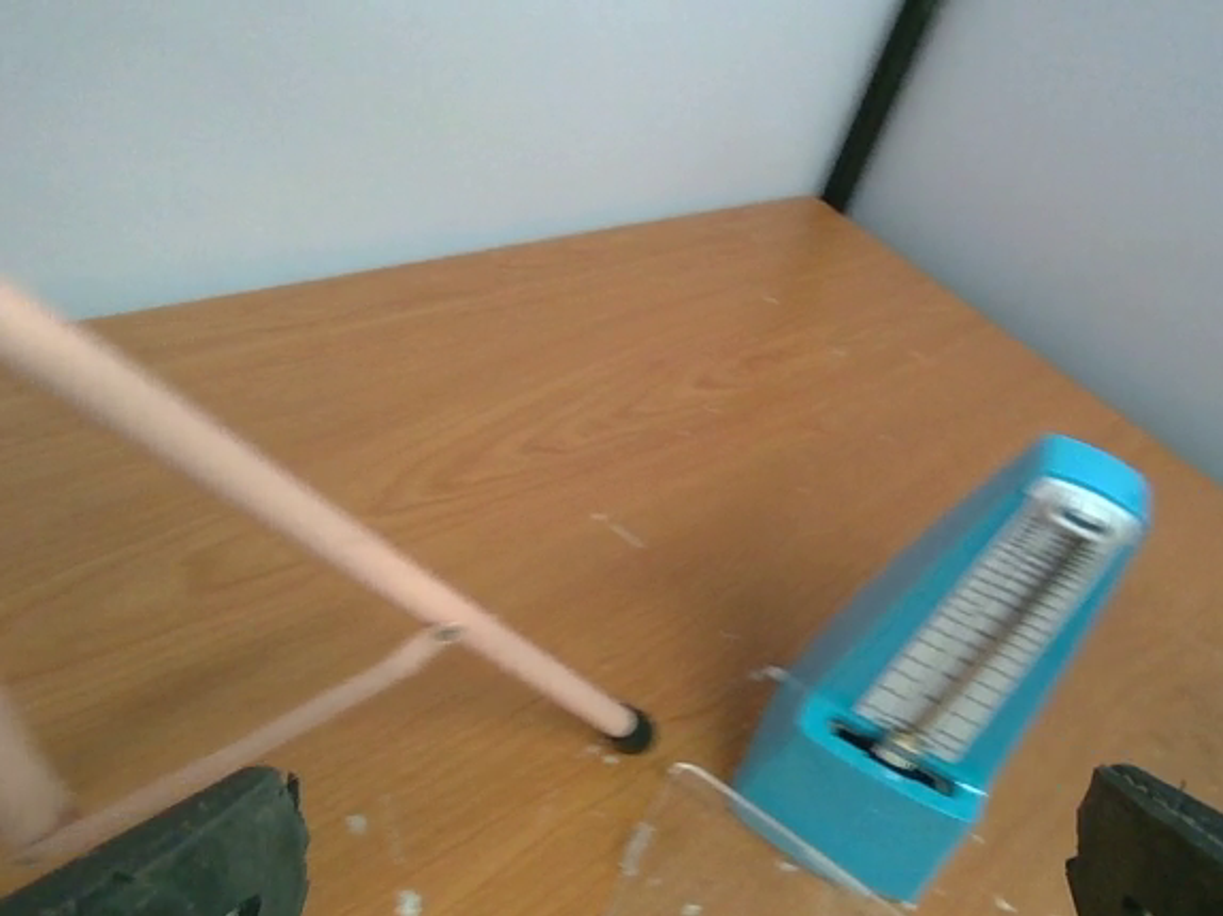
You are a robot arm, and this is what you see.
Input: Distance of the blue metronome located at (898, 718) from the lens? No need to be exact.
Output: 13 in from the camera.
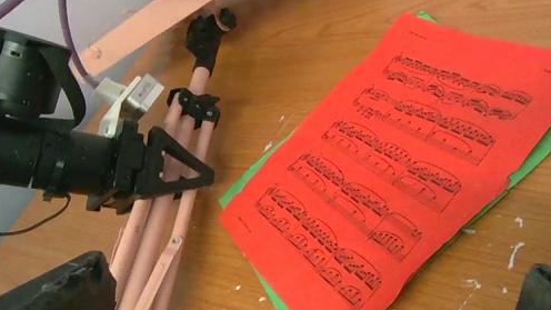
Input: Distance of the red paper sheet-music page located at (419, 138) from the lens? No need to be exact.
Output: 15 in from the camera.
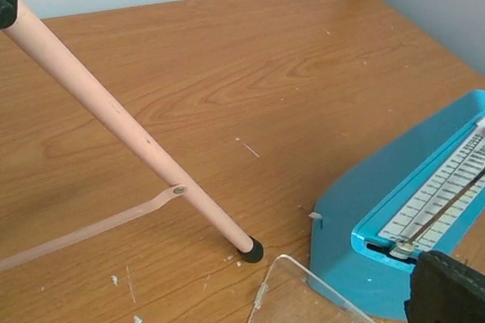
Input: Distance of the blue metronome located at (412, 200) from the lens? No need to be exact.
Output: 12 in from the camera.
